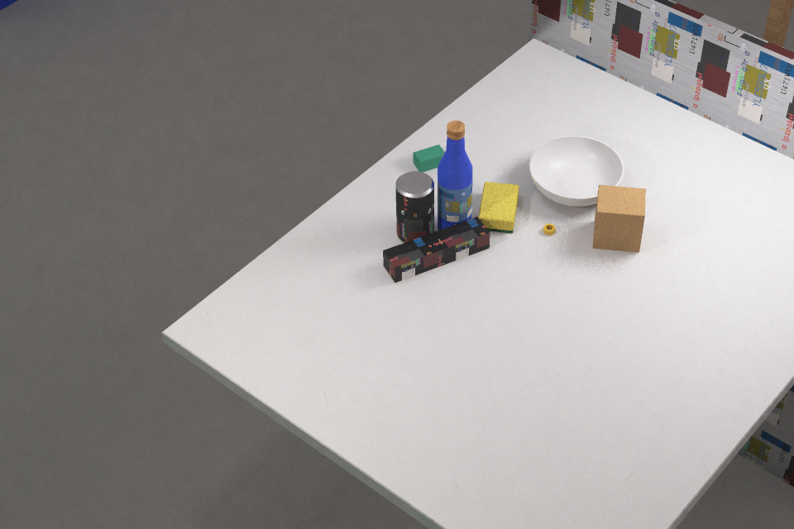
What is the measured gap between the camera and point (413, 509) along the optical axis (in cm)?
201.4

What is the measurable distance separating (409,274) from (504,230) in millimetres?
199

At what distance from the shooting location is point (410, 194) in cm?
230.0

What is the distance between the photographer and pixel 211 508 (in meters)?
3.059

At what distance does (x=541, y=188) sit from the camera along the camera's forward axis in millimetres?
2414

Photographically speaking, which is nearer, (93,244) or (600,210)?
(600,210)

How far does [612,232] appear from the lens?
233.9 centimetres

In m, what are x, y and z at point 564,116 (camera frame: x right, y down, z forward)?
(0.322, -0.284, 2.622)

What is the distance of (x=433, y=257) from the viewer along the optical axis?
2.326 metres

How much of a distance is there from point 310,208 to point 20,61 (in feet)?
3.770

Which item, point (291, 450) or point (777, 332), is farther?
point (291, 450)

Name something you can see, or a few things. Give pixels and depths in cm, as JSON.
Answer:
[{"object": "bottle", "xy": [454, 179], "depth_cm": 229.8}]

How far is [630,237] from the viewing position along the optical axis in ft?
7.682

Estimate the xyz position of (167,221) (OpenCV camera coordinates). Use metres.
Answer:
(-0.624, -0.118, 3.709)

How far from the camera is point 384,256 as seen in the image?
2.331 m

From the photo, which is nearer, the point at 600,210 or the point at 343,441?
the point at 343,441

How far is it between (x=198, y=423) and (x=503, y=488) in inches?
53.25

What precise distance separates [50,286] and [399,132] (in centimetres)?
108.5
